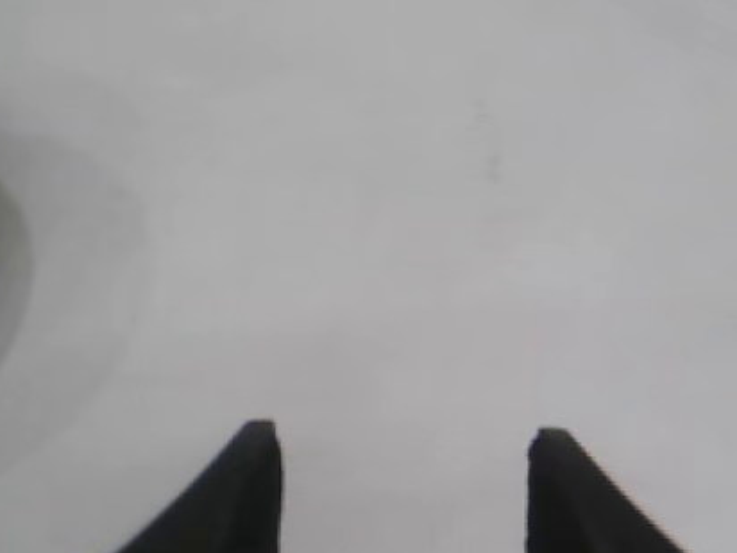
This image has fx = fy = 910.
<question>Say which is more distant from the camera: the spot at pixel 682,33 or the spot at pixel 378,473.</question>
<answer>spot at pixel 682,33</answer>
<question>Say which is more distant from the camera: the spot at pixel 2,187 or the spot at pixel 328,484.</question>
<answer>spot at pixel 2,187</answer>
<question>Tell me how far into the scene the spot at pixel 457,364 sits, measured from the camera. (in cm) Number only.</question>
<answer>38.2</answer>
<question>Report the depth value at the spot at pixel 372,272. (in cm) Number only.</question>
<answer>41.4</answer>
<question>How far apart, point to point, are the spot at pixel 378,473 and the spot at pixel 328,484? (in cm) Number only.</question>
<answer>1.9</answer>
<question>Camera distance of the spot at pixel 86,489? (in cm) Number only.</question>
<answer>36.1</answer>
